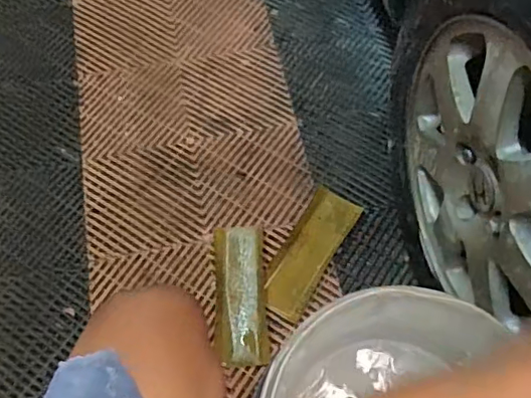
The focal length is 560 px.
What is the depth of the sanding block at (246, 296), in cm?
91.3
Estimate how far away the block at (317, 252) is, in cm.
94.5
